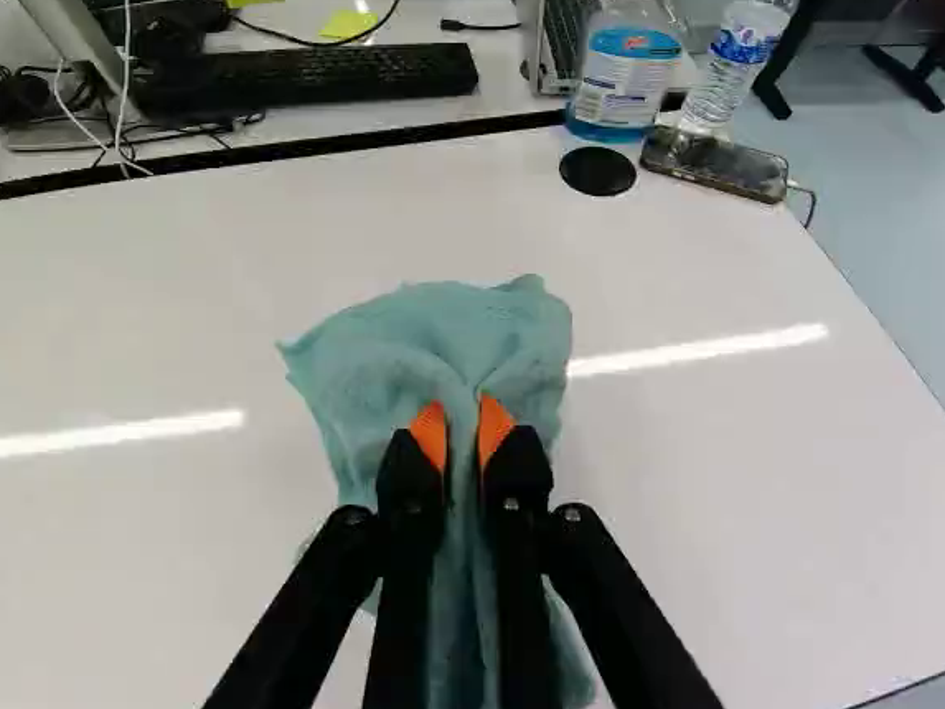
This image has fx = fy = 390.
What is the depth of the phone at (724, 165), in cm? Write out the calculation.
True size ≈ 16.7 cm
Edge pixels: (643, 142), (788, 183)
Size in pixels = √((788 - 643)² + (183 - 142)²) = 151 px
Depth = focal length × true size / size in pixels = 390 × 16.7 / 151 = 43.1 cm
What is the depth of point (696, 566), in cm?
26.7
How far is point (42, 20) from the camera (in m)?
0.384
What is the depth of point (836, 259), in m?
1.420
